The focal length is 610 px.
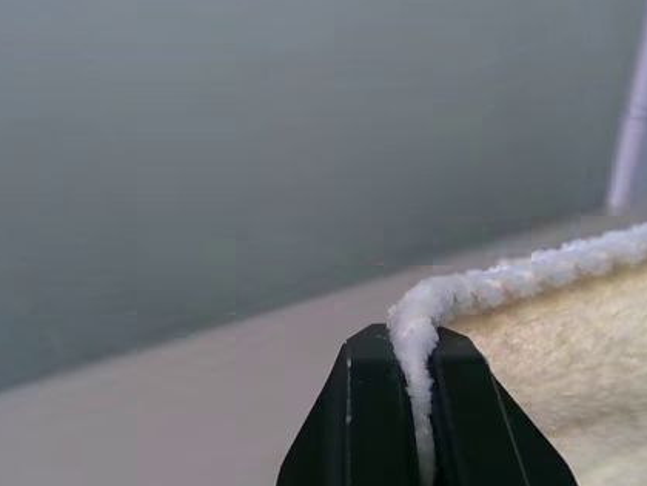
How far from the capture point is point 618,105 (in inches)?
34.70

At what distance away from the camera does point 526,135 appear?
81.5cm

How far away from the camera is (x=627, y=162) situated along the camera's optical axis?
3.051ft

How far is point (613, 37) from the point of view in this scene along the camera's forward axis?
83.9 cm

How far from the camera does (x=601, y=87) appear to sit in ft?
2.803

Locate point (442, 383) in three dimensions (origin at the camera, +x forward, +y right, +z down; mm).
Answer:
(72, 14, 17)

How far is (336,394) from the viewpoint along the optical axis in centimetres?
7.2

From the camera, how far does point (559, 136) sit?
84.4 cm

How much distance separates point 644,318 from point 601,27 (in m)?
0.841

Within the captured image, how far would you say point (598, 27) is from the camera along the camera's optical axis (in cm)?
82.0

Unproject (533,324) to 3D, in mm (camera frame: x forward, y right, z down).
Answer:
(95, 33, 13)

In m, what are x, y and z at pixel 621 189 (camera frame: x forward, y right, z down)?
(0.931, 0.458, -0.083)

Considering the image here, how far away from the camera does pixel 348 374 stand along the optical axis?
0.239 ft

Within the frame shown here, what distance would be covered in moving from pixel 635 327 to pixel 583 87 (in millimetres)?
827
